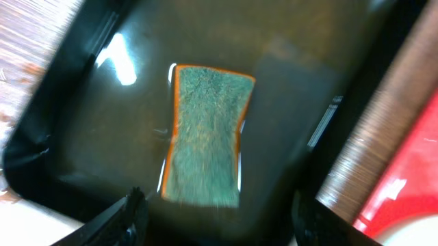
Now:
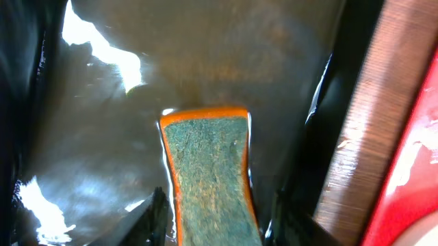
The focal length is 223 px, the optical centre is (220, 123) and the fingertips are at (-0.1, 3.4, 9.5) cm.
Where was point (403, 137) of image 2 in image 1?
[402, 146]
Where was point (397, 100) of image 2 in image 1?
[403, 113]
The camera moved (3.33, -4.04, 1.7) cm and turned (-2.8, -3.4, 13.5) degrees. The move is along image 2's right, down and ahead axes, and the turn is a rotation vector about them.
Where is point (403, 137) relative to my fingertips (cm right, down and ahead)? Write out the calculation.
Match in image 1: (402, 146)
Lens distortion: small
With the camera's turn undone = (402, 146) rotated by (2.8, 3.4, -13.5) degrees = (424, 89)
Parallax in y = 89 − 137 = -48 px
Pixels from centre = 89 − 123 = -34 px
Depth = (focal length × move down − pixels from centre × move ahead) ÷ parallax = (223 × (-4.04) − (-34) × 1.7) ÷ (-48) = (-900.92 − (-57.8)) ÷ (-48) = -843.12 ÷ (-48) = 17.6 cm
Right of the camera ≈ 14.7 cm
Down from the camera ≈ 1.1 cm
Offset = (right, down, depth) − fingertips = (14.7, 1.1, 17.6) − (-0.1, 3.4, 9.5) = (14.8, -2.3, 8.1) cm
Would closing now pinch that exact spot? no
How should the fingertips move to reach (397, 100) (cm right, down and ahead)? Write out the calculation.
Match in image 1: (403, 113)
Lens distortion: small
With the camera's turn undone = (403, 113) rotated by (2.8, 3.4, -13.5) degrees = (419, 55)
Parallax in y = 55 − 100 = -45 px
Pixels from centre = 55 − 123 = -68 px
Depth = (focal length × move down − pixels from centre × move ahead) ÷ parallax = (223 × (-4.04) − (-68) × 1.7) ÷ (-45) = (-900.92 − (-115.6)) ÷ (-45) = -785.32 ÷ (-45) = 17.5 cm
Right of the camera ≈ 14.1 cm
Down from the camera ≈ -1.8 cm
Offset = (right, down, depth) − fingertips = (14.1, -1.8, 17.5) − (-0.1, 3.4, 9.5) = (14.2, -5.2, 8.0) cm
Would closing now pinch that exact spot? no
